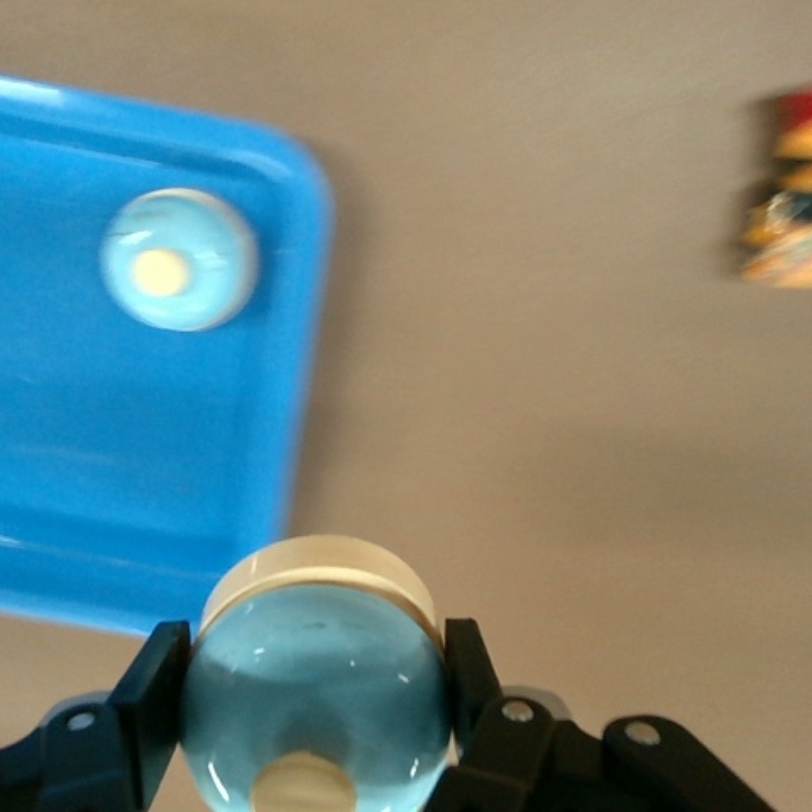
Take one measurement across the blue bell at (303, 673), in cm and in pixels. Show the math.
Physical span ≈ 5.3 cm
Endpoints: (186, 673), (445, 673)
Span in pixels = 445 - 186 = 259 px
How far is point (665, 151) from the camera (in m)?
0.286
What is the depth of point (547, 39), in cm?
27.2
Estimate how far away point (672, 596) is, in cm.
36.7
